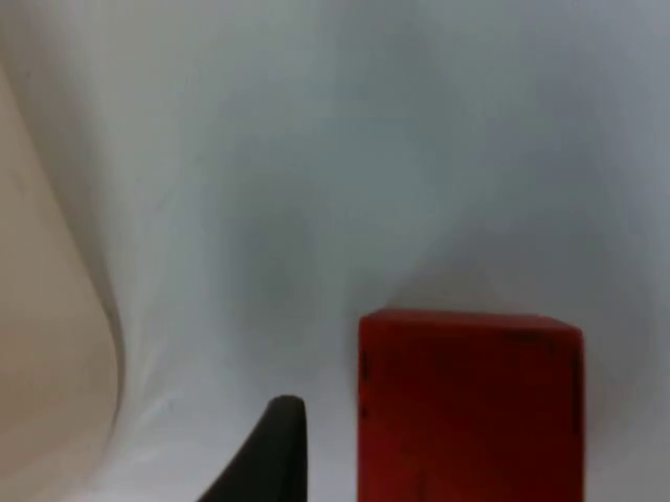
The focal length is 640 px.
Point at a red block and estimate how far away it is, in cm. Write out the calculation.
Location: (469, 403)
Edge pixels: (358, 405), (584, 405)
Span in the image = 584 - 358 = 226 px
Physical span ≈ 4.9 cm
Distance from the camera = focal length × physical span / span in the image = 640 × 4.9 / 226 = 13.9 cm
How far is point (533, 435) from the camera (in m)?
0.14
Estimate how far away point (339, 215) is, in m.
0.20
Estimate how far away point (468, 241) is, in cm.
18.9
